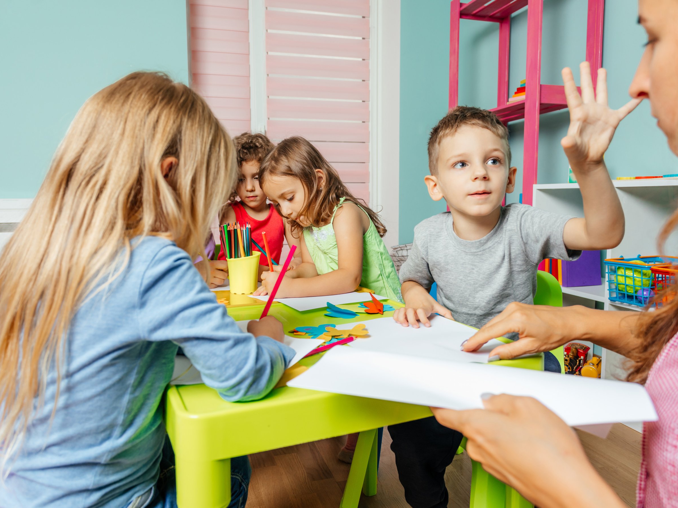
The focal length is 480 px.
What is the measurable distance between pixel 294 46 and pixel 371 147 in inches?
32.2

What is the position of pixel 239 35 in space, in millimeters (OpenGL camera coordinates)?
(-627, 1376, -2983)

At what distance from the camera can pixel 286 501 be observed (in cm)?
124

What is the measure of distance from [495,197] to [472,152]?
11 cm

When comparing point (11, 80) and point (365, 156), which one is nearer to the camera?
point (11, 80)

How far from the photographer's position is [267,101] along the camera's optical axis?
3047 millimetres

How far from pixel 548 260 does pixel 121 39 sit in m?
2.49

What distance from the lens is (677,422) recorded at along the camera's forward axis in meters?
0.43

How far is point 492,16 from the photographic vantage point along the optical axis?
273 cm

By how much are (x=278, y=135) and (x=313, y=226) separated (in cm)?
175

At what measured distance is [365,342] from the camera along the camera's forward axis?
0.70 m

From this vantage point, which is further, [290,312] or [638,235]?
[638,235]

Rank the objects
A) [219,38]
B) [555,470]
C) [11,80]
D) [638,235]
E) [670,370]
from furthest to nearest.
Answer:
[219,38] > [11,80] > [638,235] > [670,370] > [555,470]

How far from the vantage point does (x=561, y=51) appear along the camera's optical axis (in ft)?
7.90

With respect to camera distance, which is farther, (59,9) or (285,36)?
(285,36)

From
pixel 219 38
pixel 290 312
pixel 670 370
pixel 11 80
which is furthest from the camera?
pixel 219 38

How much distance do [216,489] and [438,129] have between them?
968 millimetres

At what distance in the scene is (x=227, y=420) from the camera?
1.54ft

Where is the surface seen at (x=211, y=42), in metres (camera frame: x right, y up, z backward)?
(-0.79, 1.32, -2.95)

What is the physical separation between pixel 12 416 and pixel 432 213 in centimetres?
299

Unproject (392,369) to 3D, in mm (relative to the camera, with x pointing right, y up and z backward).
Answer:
(56, -121, -496)

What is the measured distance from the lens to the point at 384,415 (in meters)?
0.54

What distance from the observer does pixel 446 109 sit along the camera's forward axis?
3.29m
